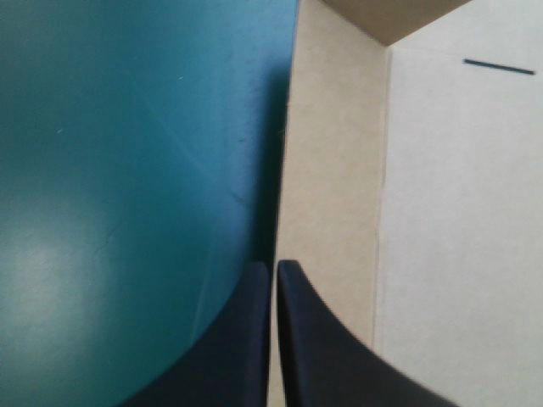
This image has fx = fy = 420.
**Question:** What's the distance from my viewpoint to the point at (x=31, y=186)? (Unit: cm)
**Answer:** ~26.3 centimeters

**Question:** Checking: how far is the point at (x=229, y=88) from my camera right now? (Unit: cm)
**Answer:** ~28.8 centimeters

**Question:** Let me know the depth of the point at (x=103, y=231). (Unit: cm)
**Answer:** ~26.8 centimeters

